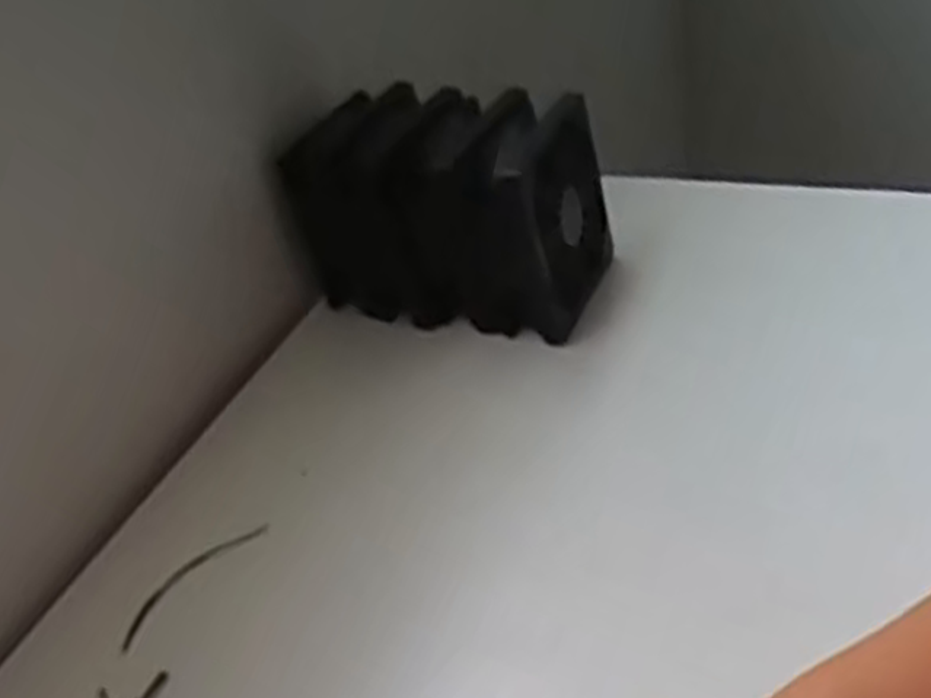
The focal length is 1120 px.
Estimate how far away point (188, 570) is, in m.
0.480
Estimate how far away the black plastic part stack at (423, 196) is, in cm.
59.7
